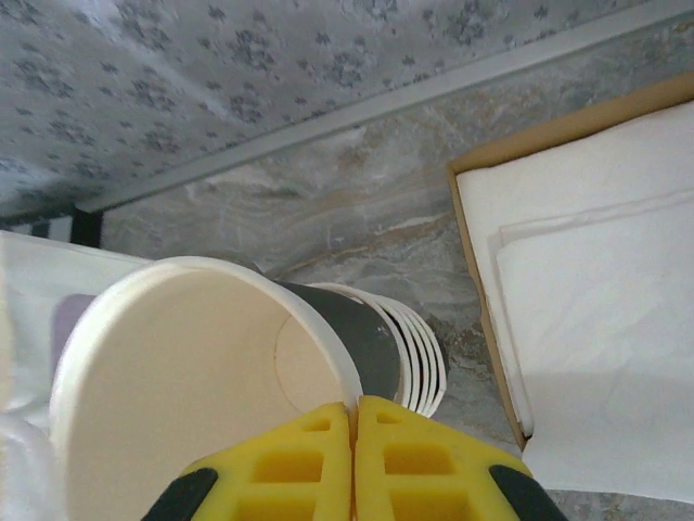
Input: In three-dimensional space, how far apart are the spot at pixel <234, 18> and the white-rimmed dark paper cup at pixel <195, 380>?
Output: 29.6 cm
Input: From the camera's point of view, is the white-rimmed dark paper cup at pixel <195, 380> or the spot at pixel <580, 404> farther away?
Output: The spot at pixel <580, 404>
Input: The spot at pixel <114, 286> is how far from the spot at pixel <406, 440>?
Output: 8.4 cm
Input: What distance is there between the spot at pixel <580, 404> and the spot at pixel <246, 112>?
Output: 40.0 cm
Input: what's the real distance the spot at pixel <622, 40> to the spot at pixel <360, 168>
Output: 24.4 cm
